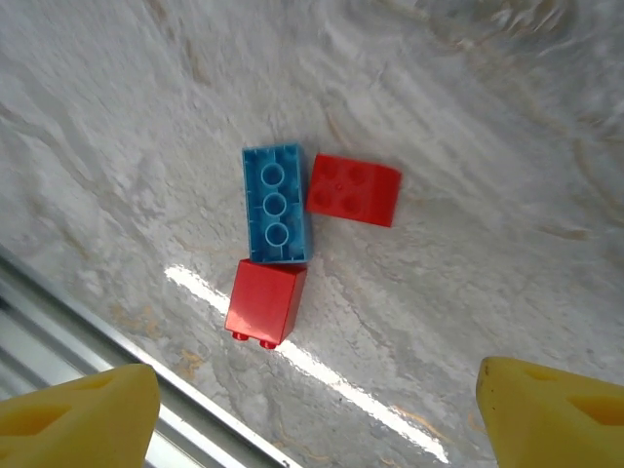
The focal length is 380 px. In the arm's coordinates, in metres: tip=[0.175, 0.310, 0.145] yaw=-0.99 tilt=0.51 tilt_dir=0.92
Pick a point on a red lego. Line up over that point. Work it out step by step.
Red lego: pixel (352, 189)
Where the gripper would land: (357, 303)
Gap right in the picture ≈ 0.001 m
Gap up in the picture ≈ 0.063 m
Picture right, in the arm's axes = (cos(yaw), sin(yaw)) = (cos(-0.99), sin(-0.99)) = (0.549, -0.836)
Picture up, in the arm's axes = (-sin(yaw), cos(yaw)) = (0.836, 0.549)
Move = gap right × picture right + gap up × picture up = 0.001 × (0.549, -0.836) + 0.063 × (0.836, 0.549) = (0.053, 0.034) m
Goal = tip + move = (0.175, 0.310) + (0.053, 0.034) = (0.228, 0.344) m
Length of the move = √(0.053² + 0.034²) = 0.063 m
Lined up before moving (within 0.02 m)? 0.063 ≥ 0.02, so no
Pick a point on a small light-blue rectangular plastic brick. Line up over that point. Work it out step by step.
Small light-blue rectangular plastic brick: pixel (276, 179)
Where the gripper would land: (357, 303)
Gap right in the picture ≈ -0.041 m
Gap up in the picture ≈ 0.070 m
Picture right, in the arm's axes = (cos(yaw), sin(yaw)) = (cos(-0.99), sin(-0.99)) = (0.549, -0.836)
Picture up, in the arm's axes = (-sin(yaw), cos(yaw)) = (0.836, 0.549)
Move = gap right × picture right + gap up × picture up = -0.041 × (0.549, -0.836) + 0.070 × (0.836, 0.549) = (0.036, 0.073) m
Goal = tip + move = (0.175, 0.310) + (0.036, 0.073) = (0.211, 0.383) m
Length of the move = √(0.036² + 0.073²) = 0.081 m
Lined up before moving (within 0.02 m)? 0.081 ≥ 0.02, so no
